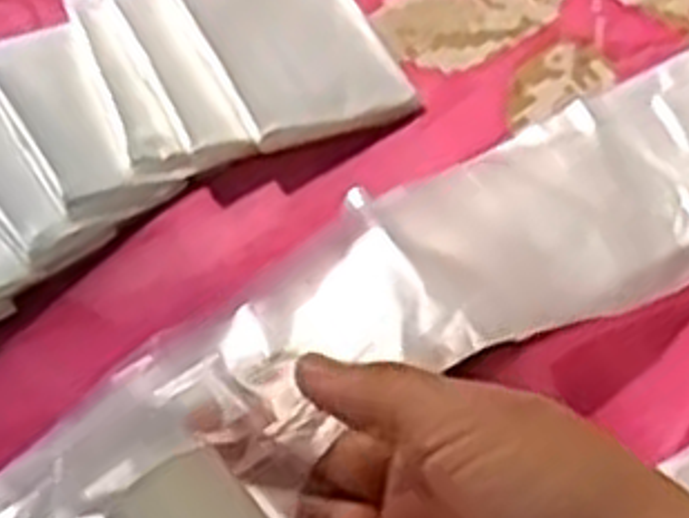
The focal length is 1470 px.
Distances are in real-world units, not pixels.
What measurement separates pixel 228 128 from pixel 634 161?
0.131m

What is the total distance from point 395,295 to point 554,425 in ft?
0.274

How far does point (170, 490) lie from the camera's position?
377mm

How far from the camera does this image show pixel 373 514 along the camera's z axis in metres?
0.401

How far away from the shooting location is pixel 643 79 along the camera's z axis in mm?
508

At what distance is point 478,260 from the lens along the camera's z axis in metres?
0.443

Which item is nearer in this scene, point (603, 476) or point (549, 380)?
point (603, 476)

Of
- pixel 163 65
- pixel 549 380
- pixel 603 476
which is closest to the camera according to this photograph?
pixel 603 476

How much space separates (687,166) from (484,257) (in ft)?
0.273

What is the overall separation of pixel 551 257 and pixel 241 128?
109 millimetres

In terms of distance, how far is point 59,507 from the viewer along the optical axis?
16.26 inches

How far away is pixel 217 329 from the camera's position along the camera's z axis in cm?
42.5

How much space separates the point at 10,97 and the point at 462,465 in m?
0.224

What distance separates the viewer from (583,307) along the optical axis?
44.6cm

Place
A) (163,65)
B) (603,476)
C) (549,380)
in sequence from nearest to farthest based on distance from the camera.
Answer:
(603,476)
(549,380)
(163,65)

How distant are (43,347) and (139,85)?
9.9 cm

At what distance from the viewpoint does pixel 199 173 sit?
0.482 meters

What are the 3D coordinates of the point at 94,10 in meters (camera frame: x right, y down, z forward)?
(-0.087, -0.087, 0.512)

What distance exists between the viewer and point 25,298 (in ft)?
1.506

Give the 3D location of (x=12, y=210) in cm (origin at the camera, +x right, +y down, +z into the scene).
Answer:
(-10.6, -1.6, 46.4)

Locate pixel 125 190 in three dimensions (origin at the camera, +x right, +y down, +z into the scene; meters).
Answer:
(-0.071, -0.022, 0.476)
